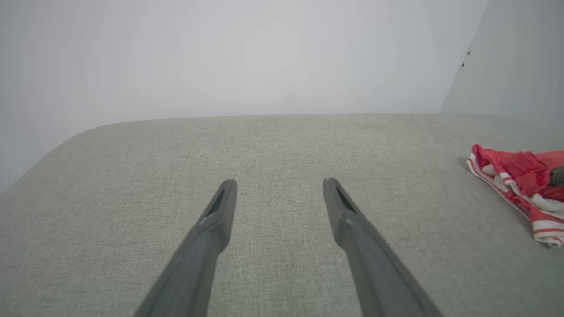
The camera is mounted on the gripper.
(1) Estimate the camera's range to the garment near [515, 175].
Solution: 24.5 centimeters
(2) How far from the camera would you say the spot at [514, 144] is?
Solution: 38.0 centimeters
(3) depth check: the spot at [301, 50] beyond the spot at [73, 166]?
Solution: Yes
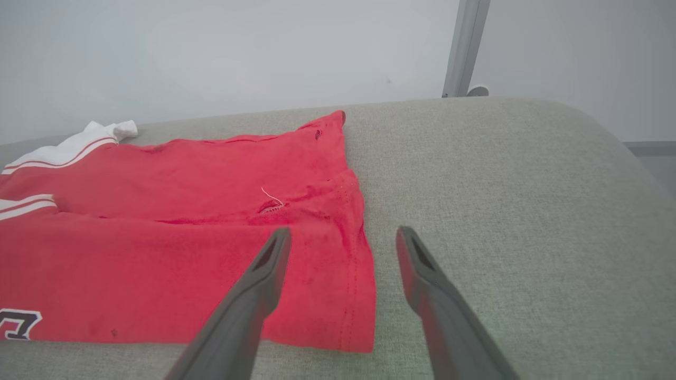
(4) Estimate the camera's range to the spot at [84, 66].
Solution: 48.1 centimeters
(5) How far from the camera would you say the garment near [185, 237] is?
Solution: 18.6 centimeters
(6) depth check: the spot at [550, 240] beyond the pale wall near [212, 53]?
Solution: No
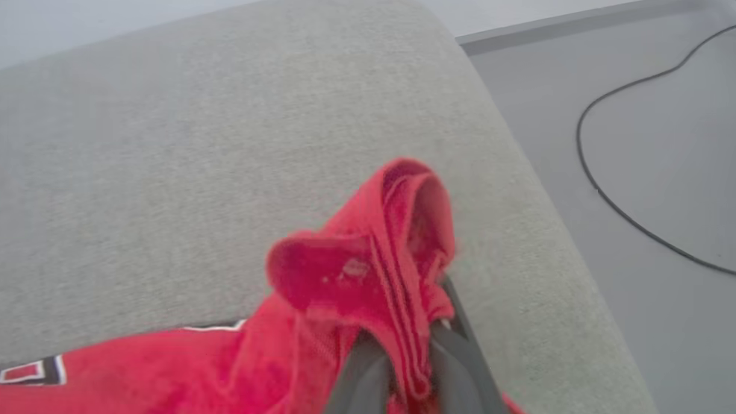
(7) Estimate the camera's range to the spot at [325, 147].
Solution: 26.6 centimeters
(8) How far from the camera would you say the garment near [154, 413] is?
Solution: 16.2 centimeters
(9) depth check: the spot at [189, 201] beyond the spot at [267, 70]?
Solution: No
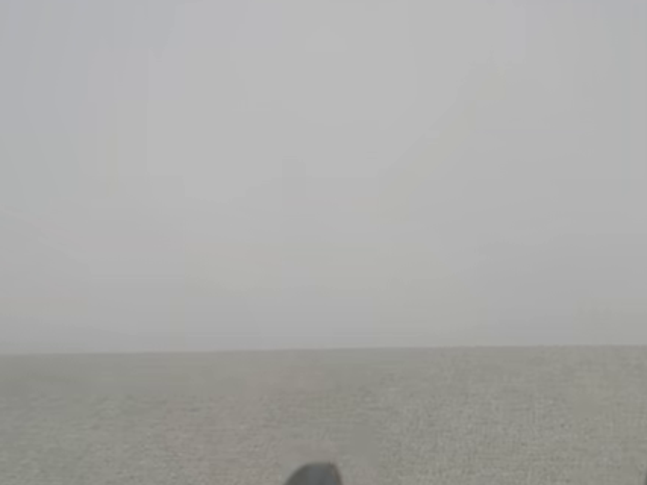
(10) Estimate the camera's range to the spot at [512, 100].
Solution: 62.2 centimeters
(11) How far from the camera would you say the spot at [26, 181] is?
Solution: 73.8 centimeters
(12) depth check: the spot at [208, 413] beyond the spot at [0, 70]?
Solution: No
